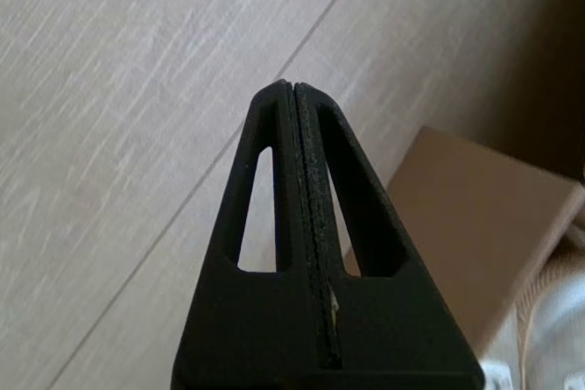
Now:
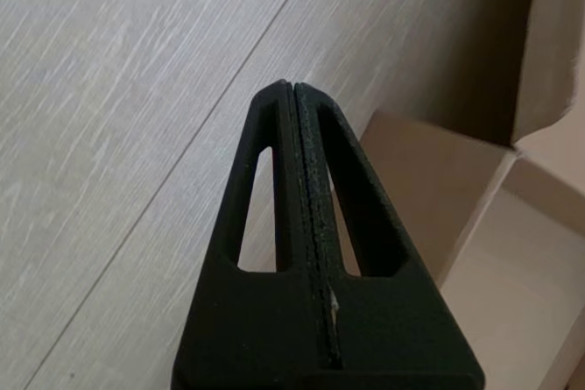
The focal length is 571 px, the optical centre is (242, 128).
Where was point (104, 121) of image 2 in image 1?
[130, 128]
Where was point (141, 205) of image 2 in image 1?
[165, 218]
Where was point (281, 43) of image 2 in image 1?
[323, 50]
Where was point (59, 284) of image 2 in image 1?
[76, 298]
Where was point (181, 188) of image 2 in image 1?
[209, 202]
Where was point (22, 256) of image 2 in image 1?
[37, 267]
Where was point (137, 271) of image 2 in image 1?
[158, 288]
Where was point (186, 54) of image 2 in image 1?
[220, 59]
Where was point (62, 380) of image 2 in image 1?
out of view
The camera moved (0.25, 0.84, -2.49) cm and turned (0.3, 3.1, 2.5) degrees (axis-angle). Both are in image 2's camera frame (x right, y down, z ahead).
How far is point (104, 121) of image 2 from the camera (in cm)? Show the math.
Match in image 1: (130, 128)
Lens distortion: small
With the camera's turn undone = (130, 128) rotated by (-0.3, -3.1, -2.5) degrees = (98, 137)
Shift in y = 137 - 121 = 16 px
Pixels from centre = 137 - 128 = 9 px
Depth = (focal length · move down - pixels from centre · move ahead) / shift = (571 · 0.84 - 9 · (-2.49)) / 16 = (479.64 - (-22.41)) / 16 = 502.05 / 16 = 31.4 cm
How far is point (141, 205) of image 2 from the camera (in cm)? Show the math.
Match in image 1: (165, 218)
Lens distortion: small
With the camera's turn undone = (165, 218) rotated by (-0.3, -3.1, -2.5) degrees = (137, 226)
Shift in y = 226 - 205 = 21 px
Pixels from centre = 226 - 128 = 98 px
Depth = (focal length · move down - pixels from centre · move ahead) / shift = (571 · 0.84 - 98 · (-2.49)) / 21 = (479.64 - (-244.02)) / 21 = 723.66 / 21 = 34.5 cm
